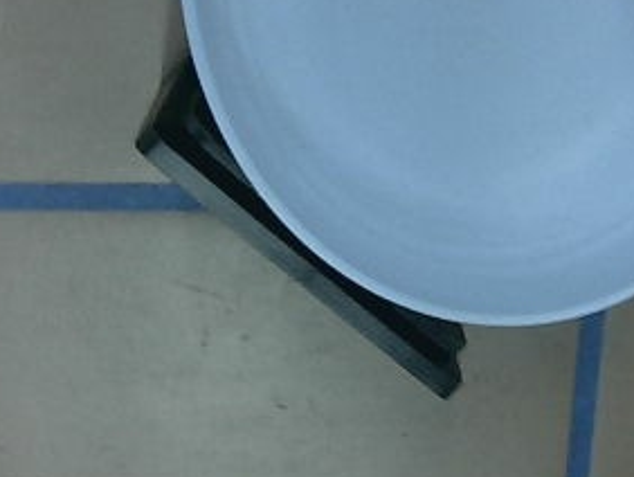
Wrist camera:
Guess how far the point at column 185, row 289 is from the lens. [cm] Answer in a sentence. It's roughly 36.7 cm from the lens.
Is it more than 20 cm from the camera to the point at column 385, row 230? yes
depth from camera for the point at column 145, row 122
[cm] Tell me briefly. 34.3 cm from the camera.
Check whether the distance from the camera to the point at column 221, row 187 is below 60 cm. yes
How far from the camera would you say the point at column 405, row 266 is? [cm] Tell me briefly. About 32.8 cm from the camera.
Depth estimate for the point at column 446, row 239, please. [cm] Tell me briefly. About 34.1 cm from the camera.
Say whether the point at column 542, row 257 is located less than 43 cm from the camera that shot this. yes
